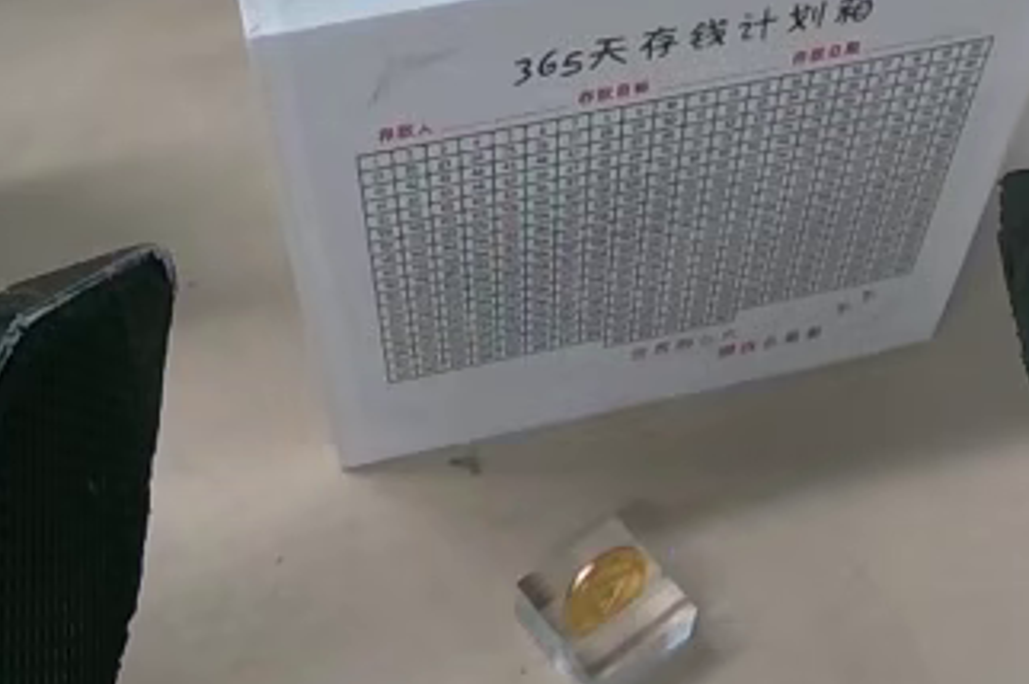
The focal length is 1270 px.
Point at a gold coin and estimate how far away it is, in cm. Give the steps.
Location: (608, 586)
Edge pixels: (563, 616), (644, 559)
Apparent size = sqrt((644 - 563)^2 + (616 - 559)^2) = 99 px
Physical size: about 2.2 cm
Distance = focal length * physical size / apparent size = 1270 * 2.2 / 99 = 28.2 cm
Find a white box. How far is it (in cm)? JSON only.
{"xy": [650, 46], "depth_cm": 24.0}
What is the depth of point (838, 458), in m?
0.310
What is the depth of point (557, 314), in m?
0.285
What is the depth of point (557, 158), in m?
0.254
